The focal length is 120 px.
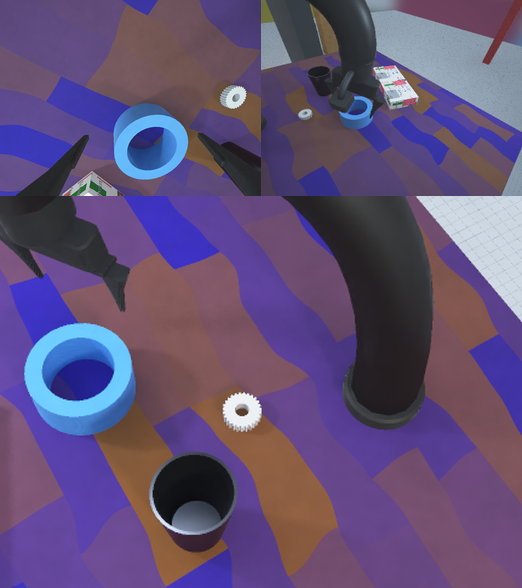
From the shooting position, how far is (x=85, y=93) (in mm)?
187

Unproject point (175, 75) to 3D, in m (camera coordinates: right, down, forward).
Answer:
(0.075, -0.038, 0.200)

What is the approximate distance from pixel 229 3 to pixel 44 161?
1.282 ft

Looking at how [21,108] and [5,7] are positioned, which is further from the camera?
[21,108]

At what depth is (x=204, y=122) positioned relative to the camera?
0.237 metres

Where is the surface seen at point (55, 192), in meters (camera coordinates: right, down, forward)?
(-0.041, 0.052, 0.066)

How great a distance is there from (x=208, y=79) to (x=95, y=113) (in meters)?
0.204

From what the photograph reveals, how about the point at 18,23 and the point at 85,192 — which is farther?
the point at 85,192

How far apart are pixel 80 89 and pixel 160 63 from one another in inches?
5.17

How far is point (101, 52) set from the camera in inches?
6.84

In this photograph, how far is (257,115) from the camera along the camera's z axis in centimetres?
25.2

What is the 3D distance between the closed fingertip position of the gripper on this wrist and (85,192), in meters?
0.169

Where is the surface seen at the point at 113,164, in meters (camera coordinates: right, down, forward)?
(-0.033, 0.128, 0.232)

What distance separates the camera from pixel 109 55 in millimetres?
177

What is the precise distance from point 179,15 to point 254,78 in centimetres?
18.9

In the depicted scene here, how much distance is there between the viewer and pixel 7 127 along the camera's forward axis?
0.602ft

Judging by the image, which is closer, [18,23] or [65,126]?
[18,23]

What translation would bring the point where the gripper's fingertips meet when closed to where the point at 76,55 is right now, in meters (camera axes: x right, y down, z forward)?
(-0.088, -0.095, 0.058)

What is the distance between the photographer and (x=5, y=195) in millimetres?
216

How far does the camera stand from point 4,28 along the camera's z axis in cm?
15.0

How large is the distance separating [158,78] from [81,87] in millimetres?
123

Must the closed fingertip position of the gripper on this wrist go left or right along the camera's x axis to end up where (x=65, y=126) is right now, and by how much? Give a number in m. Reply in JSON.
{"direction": "left", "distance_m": 0.118}

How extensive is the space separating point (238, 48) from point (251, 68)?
2.01 inches

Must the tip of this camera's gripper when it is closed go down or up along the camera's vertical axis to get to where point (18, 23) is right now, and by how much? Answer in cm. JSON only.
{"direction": "up", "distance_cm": 12.8}

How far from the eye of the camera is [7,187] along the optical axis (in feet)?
0.697
